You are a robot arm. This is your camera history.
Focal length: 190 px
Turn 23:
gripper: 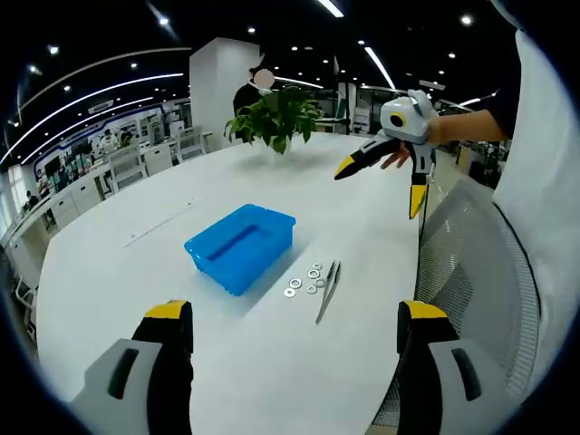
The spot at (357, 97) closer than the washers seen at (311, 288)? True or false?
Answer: False
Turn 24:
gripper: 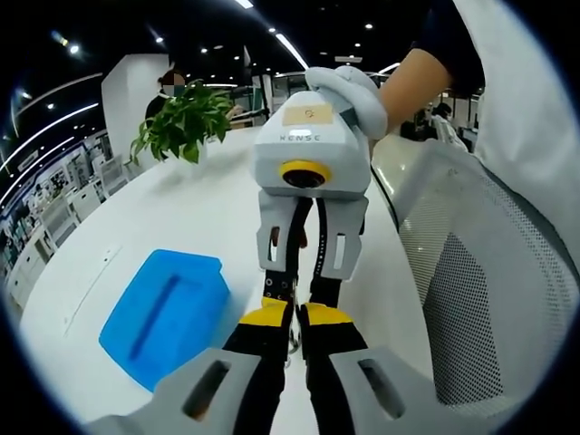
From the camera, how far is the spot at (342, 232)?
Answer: 5.4 in
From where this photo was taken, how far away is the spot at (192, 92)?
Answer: 19.0 in
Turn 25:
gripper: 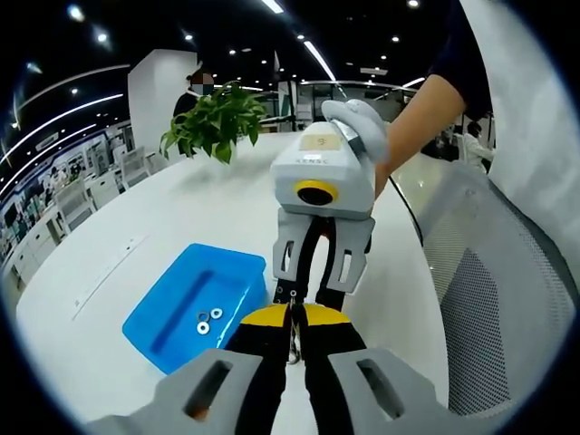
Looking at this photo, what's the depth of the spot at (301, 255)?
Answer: 6.3 in
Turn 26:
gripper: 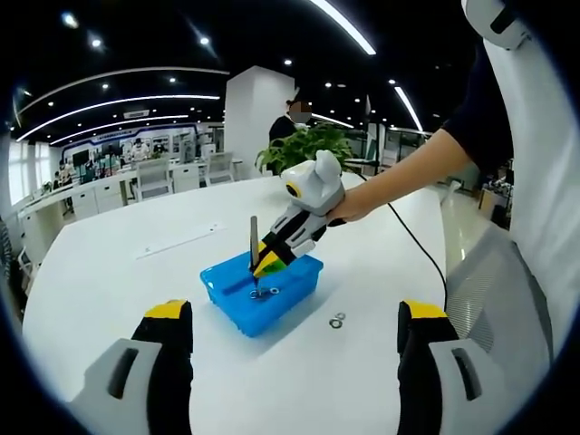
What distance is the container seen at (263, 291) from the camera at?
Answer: 12.0 in
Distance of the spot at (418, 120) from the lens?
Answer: 163.2 in
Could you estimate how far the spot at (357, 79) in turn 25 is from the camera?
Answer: 172.6 in
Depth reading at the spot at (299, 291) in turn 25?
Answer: 6.0 in
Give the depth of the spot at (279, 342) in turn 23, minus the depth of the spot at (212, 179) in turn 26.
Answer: -97.9 in
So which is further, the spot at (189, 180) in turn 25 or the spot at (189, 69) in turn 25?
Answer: The spot at (189, 69) in turn 25
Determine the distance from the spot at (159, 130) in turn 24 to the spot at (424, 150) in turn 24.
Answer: 27.9 in
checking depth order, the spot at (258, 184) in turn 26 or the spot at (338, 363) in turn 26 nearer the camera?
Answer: The spot at (338, 363) in turn 26
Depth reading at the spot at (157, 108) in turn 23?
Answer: 148.3 in
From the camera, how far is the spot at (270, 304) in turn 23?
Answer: 9.8 in
